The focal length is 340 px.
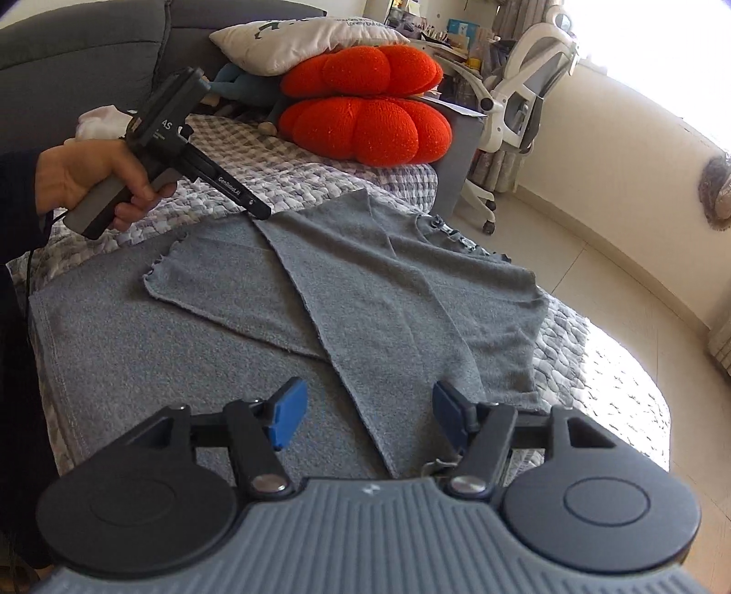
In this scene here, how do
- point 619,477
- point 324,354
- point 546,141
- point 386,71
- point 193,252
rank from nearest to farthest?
point 619,477
point 324,354
point 193,252
point 386,71
point 546,141

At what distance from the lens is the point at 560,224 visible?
1855mm

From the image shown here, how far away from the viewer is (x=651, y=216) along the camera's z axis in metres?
1.444

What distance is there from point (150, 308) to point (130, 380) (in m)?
0.069

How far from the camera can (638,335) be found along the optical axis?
116.3 centimetres

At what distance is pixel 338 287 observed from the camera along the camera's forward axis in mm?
293

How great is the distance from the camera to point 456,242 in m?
0.398

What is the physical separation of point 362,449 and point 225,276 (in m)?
0.183

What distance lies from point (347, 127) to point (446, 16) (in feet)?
5.771

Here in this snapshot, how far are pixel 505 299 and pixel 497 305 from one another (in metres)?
0.018

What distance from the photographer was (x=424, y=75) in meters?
0.563

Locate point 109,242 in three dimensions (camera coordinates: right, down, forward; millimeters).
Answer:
(-269, -64, 274)

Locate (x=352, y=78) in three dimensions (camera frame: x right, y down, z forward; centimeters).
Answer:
(-3.0, -41.6, 53.1)

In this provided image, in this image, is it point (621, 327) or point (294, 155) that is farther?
point (621, 327)

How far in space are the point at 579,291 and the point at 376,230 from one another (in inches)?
51.08

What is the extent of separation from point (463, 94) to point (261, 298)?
132.0cm

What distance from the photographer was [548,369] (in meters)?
0.279

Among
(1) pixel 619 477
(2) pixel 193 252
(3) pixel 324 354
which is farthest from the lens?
(2) pixel 193 252

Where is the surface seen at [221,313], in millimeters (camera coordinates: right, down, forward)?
(-110, 8, 239)

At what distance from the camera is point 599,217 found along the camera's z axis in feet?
5.576

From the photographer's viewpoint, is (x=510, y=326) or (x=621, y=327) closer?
(x=510, y=326)

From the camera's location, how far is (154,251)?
0.276m

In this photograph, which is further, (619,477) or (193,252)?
(193,252)
